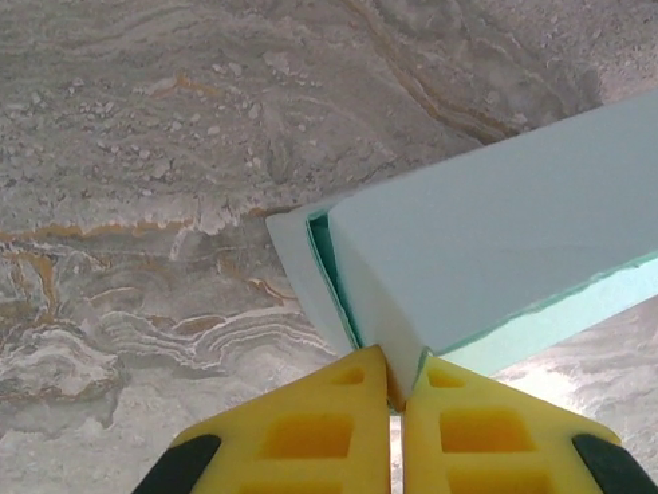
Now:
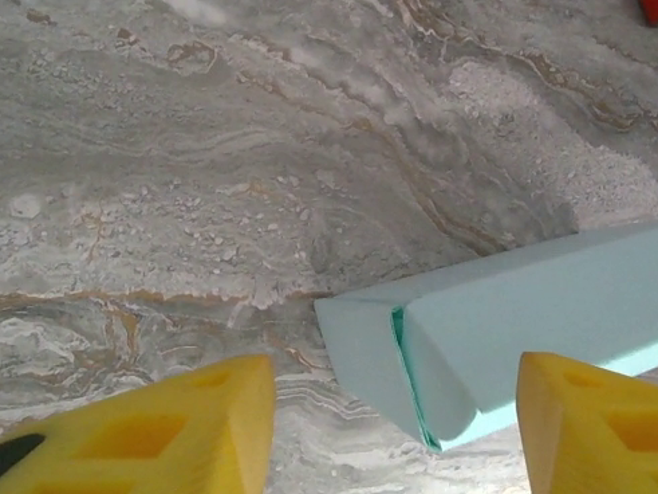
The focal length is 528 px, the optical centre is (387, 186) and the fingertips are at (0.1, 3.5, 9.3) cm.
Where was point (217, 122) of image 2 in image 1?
[122, 0]
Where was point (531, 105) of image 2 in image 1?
out of view
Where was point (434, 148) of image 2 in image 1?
[417, 12]
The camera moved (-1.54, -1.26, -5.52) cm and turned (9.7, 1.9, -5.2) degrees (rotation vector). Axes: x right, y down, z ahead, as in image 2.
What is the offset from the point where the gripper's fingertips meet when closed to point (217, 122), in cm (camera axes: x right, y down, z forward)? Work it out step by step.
In image 1: (122, 0)
Lens distortion: small
Corrected for the turn = (122, 0) rotated by (-9.7, -1.9, 5.2) degrees = (126, 71)
Disparity in x = 126 - 217 = -91 px
Pixels from centre = 126 - 387 = -261 px
Depth = (focal length * move right - pixels from centre * move ahead) / disparity = (528 * (-1.54) - (-261) * (-5.52)) / (-91) = (-813.12 - 1440.72) / (-91) = -2253.84 / (-91) = 24.8 cm
Right of the camera = (x - centre x) * depth / focal length = (217 - 387) * 24.8 / 528 = -8.0 cm
Down from the camera = (y - centre y) * depth / focal length = (122 - 186) * 24.8 / 528 = -3.0 cm
From the fingertips = (right, down, depth) - fingertips = (-8.0, -3.0, 24.8) - (0.1, 3.5, 9.3) = (-8.1, -6.5, 15.5) cm
Between the fingers? no
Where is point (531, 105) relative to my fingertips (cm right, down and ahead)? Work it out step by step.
In image 1: out of view, so can't triangulate
Estimated depth: about 30.5 cm
Right of the camera = (x - centre x) * depth / focal length = (531 - 387) * 30.5 / 528 = 8.3 cm
Down from the camera = (y - centre y) * depth / focal length = (105 - 186) * 30.5 / 528 = -4.7 cm
From the fingertips = (right, down, depth) - fingertips = (8.3, -4.7, 30.5) - (0.1, 3.5, 9.3) = (8.2, -8.2, 21.2) cm
Between the fingers? no
